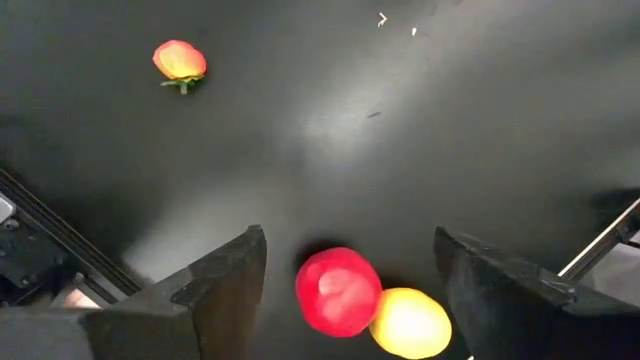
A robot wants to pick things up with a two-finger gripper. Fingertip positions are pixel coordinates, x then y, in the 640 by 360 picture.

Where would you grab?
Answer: [[163, 97], [203, 38]]

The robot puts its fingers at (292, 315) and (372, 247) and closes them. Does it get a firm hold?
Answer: Yes

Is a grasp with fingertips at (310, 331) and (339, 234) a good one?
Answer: Yes

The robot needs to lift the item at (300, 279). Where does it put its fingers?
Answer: [[288, 308], [384, 262]]

